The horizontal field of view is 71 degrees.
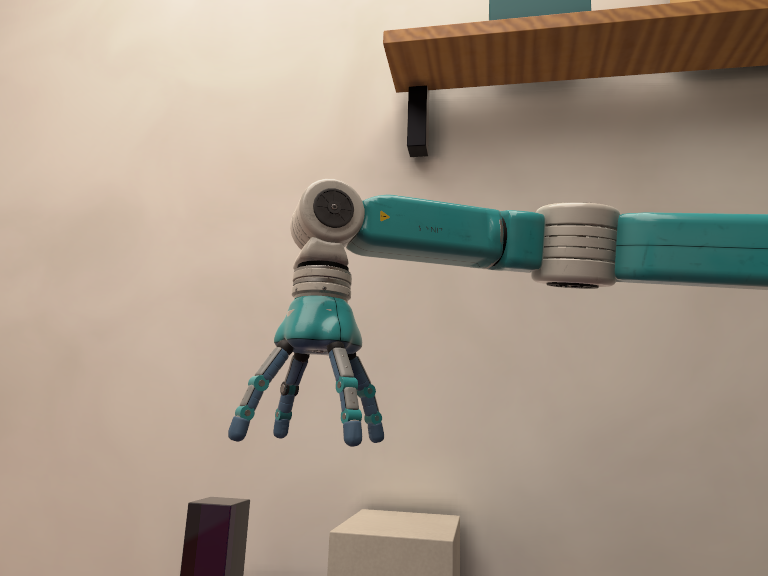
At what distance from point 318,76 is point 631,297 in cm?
84.6

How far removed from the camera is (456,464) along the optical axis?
3.303 feet

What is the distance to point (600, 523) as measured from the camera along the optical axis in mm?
941

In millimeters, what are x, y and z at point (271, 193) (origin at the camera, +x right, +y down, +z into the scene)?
(-254, -213, 1217)

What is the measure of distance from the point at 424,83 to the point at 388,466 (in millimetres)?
783

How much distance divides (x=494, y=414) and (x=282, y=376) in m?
0.430

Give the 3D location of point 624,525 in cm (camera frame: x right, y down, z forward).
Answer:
(41.6, 41.1, 93.4)

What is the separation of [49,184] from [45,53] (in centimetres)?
39.4

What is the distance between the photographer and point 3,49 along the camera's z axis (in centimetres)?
147.4

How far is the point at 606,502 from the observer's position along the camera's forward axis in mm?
947

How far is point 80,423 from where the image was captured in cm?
116.3

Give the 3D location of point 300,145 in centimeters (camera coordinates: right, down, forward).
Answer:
(-19.1, -32.6, 123.3)

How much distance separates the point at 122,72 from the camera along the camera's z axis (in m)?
1.379

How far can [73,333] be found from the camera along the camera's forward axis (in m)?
1.220

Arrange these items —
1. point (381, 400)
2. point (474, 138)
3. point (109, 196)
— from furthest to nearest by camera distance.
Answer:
point (109, 196), point (474, 138), point (381, 400)

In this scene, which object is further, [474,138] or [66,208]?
[66,208]

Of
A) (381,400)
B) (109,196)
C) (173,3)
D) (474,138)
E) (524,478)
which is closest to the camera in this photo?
(524,478)

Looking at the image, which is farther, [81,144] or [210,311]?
[81,144]

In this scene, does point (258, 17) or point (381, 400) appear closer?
point (381, 400)

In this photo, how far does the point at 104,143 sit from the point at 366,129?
2.175ft

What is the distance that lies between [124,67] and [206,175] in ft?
1.350

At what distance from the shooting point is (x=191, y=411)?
112.5 centimetres

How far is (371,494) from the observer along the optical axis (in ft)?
3.349
